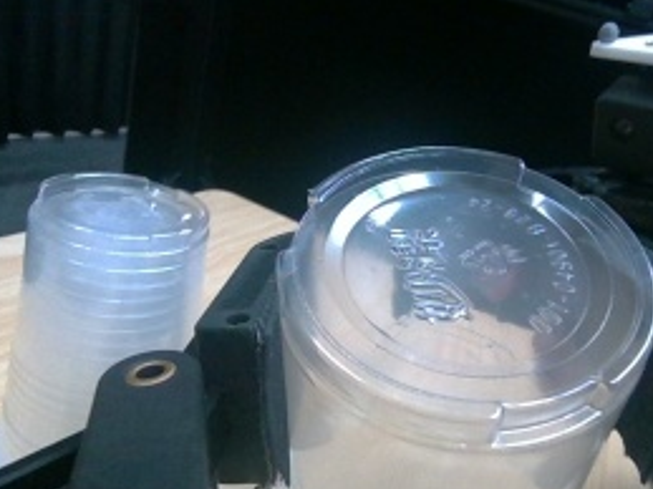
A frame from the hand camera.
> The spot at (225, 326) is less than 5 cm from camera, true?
No.
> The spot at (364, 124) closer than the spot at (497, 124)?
No.
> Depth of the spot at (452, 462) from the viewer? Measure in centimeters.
Roughly 6.7 cm from the viewpoint.
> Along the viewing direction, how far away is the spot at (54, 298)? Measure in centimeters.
The depth is 16.6 cm.
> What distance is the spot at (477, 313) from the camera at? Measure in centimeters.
It's roughly 7.5 cm from the lens.
